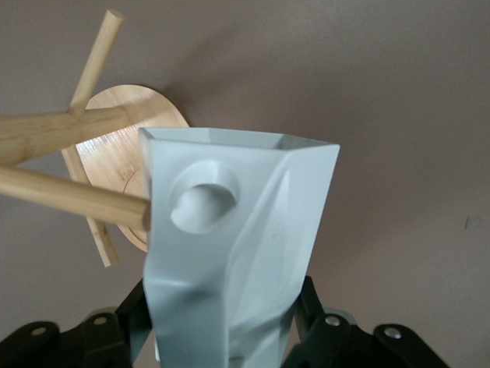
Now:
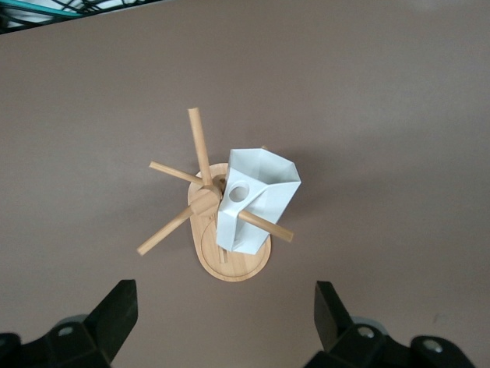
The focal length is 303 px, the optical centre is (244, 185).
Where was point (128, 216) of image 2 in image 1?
[0, 209]
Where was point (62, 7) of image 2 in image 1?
out of view
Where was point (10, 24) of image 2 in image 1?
out of view
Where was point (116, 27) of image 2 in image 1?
out of view
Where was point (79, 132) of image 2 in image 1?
out of view
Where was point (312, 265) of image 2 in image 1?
hidden
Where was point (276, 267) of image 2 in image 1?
hidden
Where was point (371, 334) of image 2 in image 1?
on the gripper
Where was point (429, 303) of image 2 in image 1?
[457, 208]
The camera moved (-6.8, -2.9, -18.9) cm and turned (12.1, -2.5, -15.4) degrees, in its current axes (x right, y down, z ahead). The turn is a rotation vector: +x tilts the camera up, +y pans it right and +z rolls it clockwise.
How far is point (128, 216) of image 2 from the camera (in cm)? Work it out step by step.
Match in image 1: (0, 209)
Lens distortion: small
With the camera's turn undone = (0, 209) rotated by (-12.1, 2.5, 15.4) degrees = (11, 208)
Parallax in x = 11 - 128 = -117 px
Pixels from centre = 11 - 244 = -233 px
Depth = (focal length × move right - pixels from centre × move ahead) / parallax = (303 × (-6.8) - (-233) × (-18.9)) / (-117) = (-2060.4 - 4403.7) / (-117) = -6464.1 / (-117) = 55.2 cm
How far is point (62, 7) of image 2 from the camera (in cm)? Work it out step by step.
Match in image 1: out of view, so can't triangulate
Depth ≈ 51.2 cm
